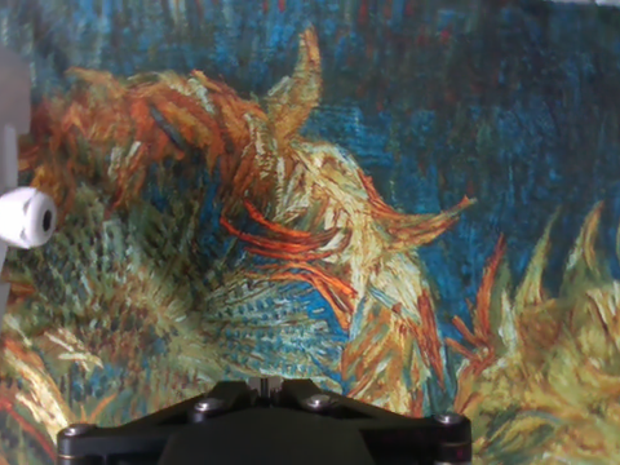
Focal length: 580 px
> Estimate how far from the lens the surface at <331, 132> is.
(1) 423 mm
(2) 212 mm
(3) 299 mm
(1)
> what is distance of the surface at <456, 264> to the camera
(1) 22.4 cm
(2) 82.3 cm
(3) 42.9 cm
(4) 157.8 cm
(3)
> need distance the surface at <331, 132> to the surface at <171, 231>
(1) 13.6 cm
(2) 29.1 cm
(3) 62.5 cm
(1)
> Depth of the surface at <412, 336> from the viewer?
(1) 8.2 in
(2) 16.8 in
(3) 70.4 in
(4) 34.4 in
(2)
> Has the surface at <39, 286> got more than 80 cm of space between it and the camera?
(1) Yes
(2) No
(2)
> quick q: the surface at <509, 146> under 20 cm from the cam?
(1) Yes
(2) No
(2)
